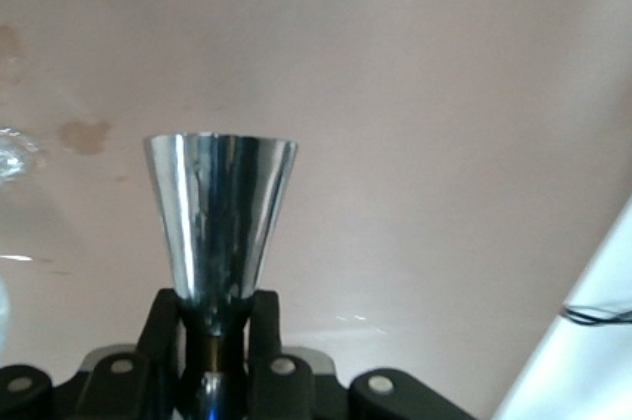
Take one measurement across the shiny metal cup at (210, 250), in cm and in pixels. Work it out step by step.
Actual size: about 4.9 cm
Edge pixels: (203, 333), (222, 135)
Apparent size = sqrt((222 - 203)^2 + (333 - 135)^2) = 199 px
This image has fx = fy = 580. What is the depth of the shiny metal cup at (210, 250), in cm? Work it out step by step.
Distance from the camera = focal length * actual size / apparent size = 580 * 4.9 / 199 = 14.3 cm
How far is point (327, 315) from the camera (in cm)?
70.9
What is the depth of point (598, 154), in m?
0.471
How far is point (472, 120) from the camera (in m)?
0.437
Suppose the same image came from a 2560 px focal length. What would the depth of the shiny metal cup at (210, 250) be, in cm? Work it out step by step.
Distance from the camera = focal length * actual size / apparent size = 2560 * 4.9 / 199 = 63.0 cm
